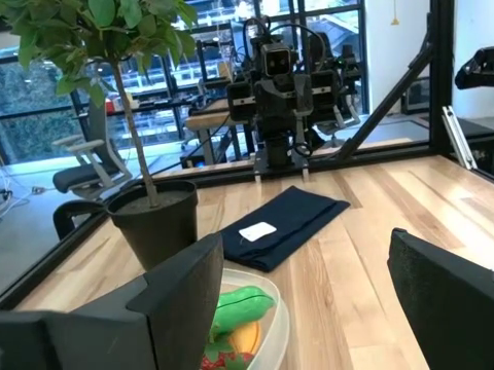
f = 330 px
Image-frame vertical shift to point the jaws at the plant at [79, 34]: Up
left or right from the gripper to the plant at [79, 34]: Left
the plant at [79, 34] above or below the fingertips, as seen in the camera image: Above
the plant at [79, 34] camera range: 0.366 meters
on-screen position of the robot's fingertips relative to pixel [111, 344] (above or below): Above
